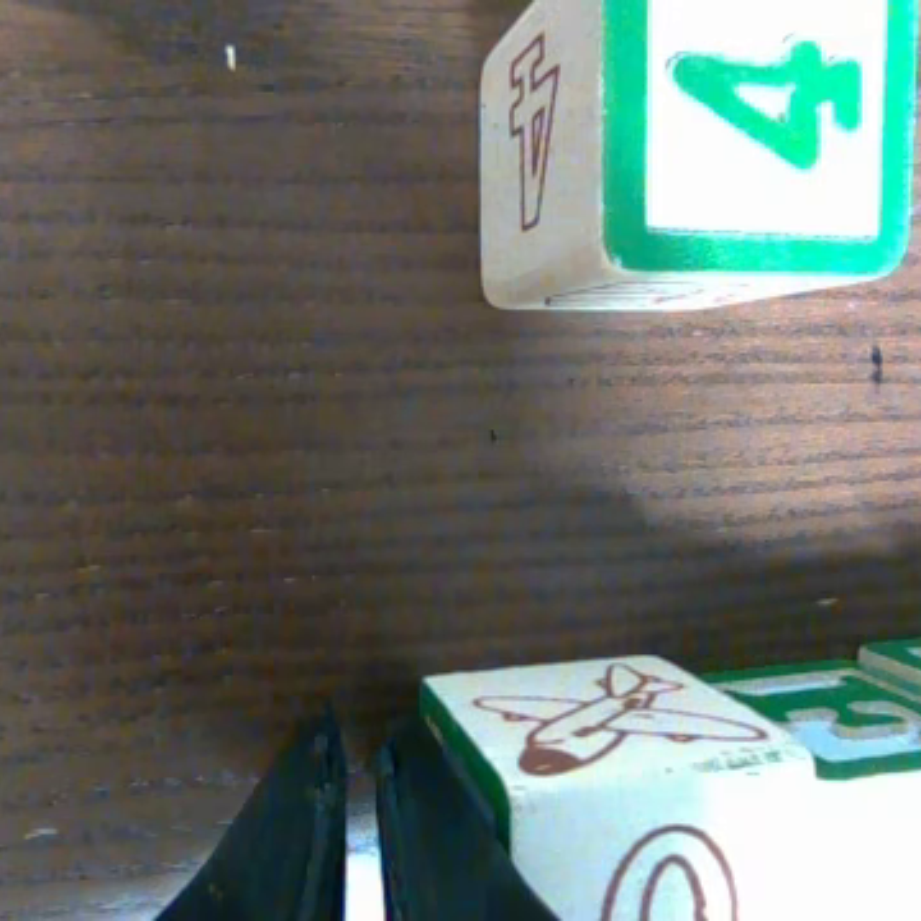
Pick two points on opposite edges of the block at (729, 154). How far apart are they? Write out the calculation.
Physical size: about 4.0 cm
Opposite edges: (482, 154), (909, 154)
Size in the image = 909 - 482 = 427 px
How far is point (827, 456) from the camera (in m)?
0.11
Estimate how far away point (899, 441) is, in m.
0.11
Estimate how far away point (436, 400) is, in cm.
9.6
